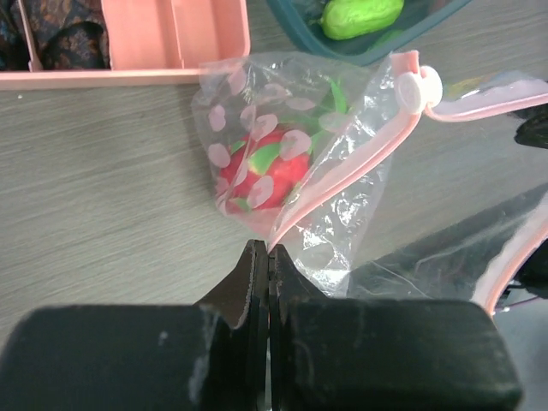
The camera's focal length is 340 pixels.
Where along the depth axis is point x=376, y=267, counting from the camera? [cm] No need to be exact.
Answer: 50
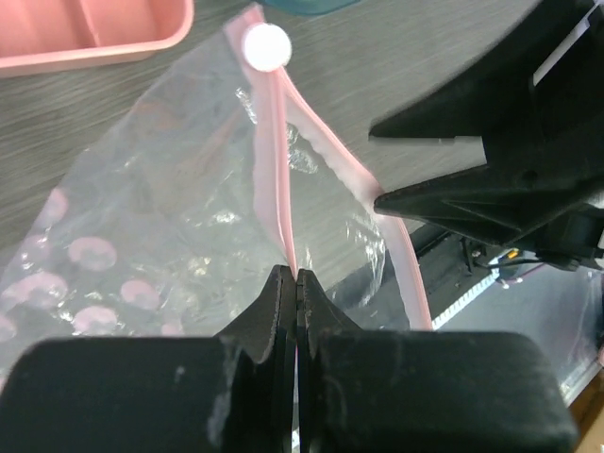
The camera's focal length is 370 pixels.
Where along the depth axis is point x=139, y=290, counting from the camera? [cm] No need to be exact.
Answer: 33
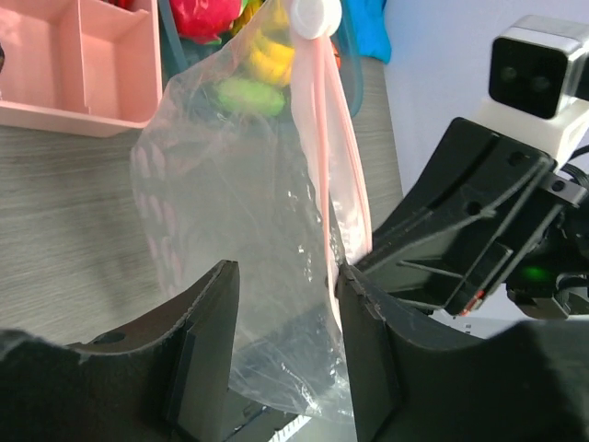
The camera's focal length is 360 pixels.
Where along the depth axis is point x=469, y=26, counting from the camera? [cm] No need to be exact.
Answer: 76
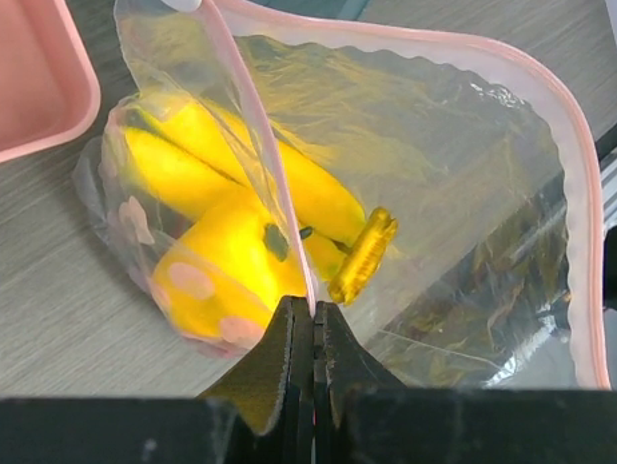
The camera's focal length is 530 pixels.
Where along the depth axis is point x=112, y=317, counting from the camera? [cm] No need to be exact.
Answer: 39
